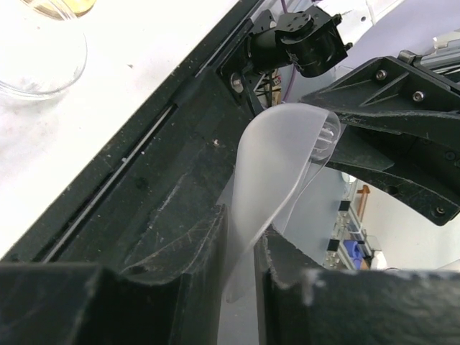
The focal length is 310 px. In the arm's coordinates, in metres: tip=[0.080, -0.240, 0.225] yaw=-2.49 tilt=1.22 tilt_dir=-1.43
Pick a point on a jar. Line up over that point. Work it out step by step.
Jar: pixel (16, 51)
Going straight down, the gripper lands at: (51, 204)
Gap right in the picture ≈ -0.036 m
Gap up in the picture ≈ 0.129 m
Picture right, in the arm's axes = (cos(yaw), sin(yaw)) = (cos(-2.49), sin(-2.49)) = (-0.795, -0.606)
Picture up, in the arm's axes = (-sin(yaw), cos(yaw)) = (0.606, -0.795)
Move = gap right · picture right + gap up · picture up = -0.036 · (-0.795, -0.606) + 0.129 · (0.606, -0.795) = (0.107, -0.081) m
Goal = tip + move = (0.080, -0.240) + (0.107, -0.081) = (0.187, -0.321) m
Length of the move = √(0.107² + (-0.081)²) = 0.134 m
Lined up before the move (within 0.02 m)? 0.134 ≥ 0.02, so no
